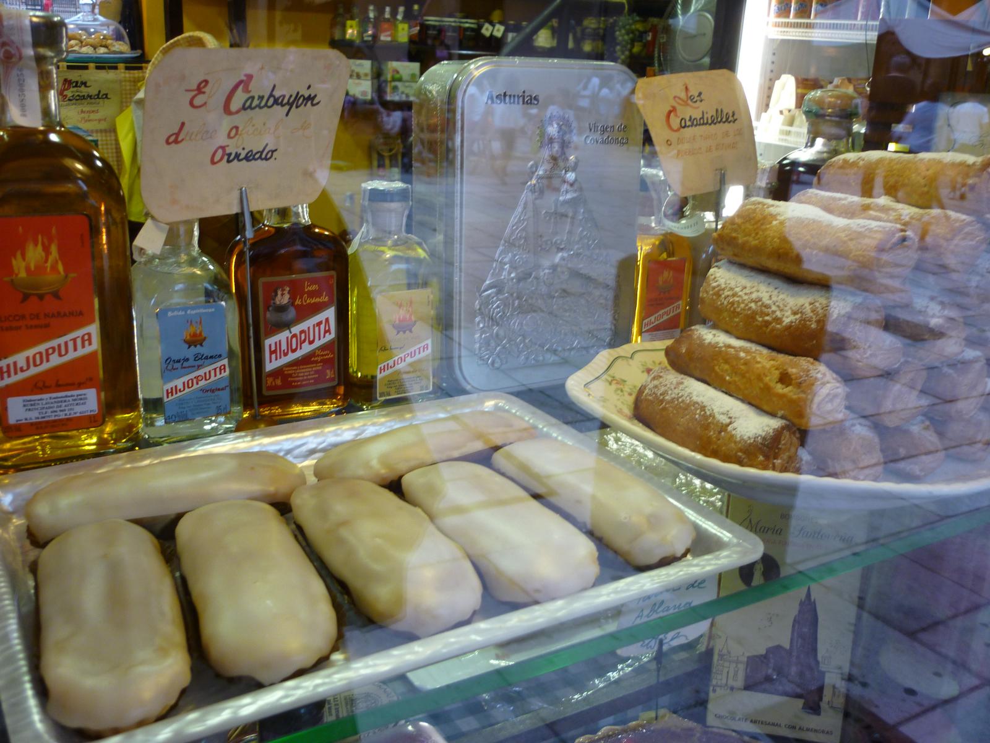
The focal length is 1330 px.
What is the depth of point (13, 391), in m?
0.689
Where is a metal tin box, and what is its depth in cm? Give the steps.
Pixel: (529, 212)
Opposite edges: (526, 60), (529, 384)
Span in the image = √((529 - 526)² + (384 - 60)²) = 324 px
True span ≈ 20.3 cm
Distance = focal length · true span / span in the image = 1330 · 20.3 / 324 = 83.3 cm
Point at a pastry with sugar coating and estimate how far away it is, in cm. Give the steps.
Pixel: (109, 628)
Opposite edges: (99, 521), (119, 731)
Span in the image = √((119 - 99)² + (731 - 521)²) = 211 px
True span ≈ 9.1 cm
Distance = focal length · true span / span in the image = 1330 · 9.1 / 211 = 57.4 cm
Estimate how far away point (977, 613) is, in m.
0.948
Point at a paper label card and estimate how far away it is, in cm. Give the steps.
Pixel: (239, 128)
Opposite edges: (142, 169), (346, 84)
Span in the image = √((346 - 142)² + (169 - 84)²) = 221 px
True span ≈ 11.9 cm
Distance = focal length · true span / span in the image = 1330 · 11.9 / 221 = 71.6 cm
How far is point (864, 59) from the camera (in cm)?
86.1
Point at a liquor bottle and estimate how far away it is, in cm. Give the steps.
Pixel: (390, 303)
Opposite edges: (386, 181), (394, 400)
Span in the image = √((394 - 386)² + (400 - 181)²) = 219 px
True span ≈ 13.2 cm
Distance = focal length · true span / span in the image = 1330 · 13.2 / 219 = 80.2 cm
